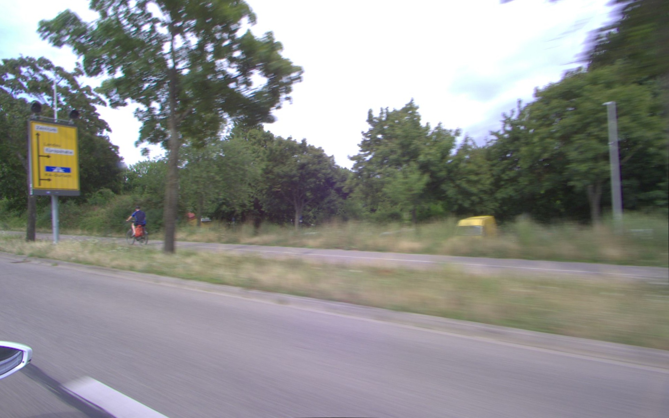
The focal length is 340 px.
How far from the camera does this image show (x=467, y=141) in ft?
86.2

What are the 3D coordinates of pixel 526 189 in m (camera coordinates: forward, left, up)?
(24.72, -13.82, 1.79)

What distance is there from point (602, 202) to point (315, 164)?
860 inches

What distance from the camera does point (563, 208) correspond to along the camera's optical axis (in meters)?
27.1

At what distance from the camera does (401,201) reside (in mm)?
16188

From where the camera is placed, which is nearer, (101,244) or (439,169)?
(101,244)

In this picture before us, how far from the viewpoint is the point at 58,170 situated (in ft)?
50.5

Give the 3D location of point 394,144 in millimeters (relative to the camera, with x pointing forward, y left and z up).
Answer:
(25094, -4380, 5004)

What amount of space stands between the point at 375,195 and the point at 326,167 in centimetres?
560

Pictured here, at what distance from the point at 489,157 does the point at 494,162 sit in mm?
2238

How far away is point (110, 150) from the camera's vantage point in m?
19.1

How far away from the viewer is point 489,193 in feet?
95.6

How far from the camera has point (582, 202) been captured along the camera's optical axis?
79.0 feet

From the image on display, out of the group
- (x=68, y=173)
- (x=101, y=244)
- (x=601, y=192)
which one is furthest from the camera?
(x=601, y=192)

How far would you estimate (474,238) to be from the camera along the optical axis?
11.3 metres

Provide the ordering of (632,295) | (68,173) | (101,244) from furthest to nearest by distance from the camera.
(68,173)
(101,244)
(632,295)

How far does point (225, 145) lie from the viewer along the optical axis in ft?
78.0

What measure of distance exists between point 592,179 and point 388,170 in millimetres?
11825

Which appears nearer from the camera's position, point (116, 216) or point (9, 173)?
point (116, 216)

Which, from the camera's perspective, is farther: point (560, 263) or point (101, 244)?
point (101, 244)

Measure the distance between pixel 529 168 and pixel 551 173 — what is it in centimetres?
280

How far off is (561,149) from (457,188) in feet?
28.6

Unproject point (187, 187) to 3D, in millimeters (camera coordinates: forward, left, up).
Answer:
(22877, 9847, 1762)
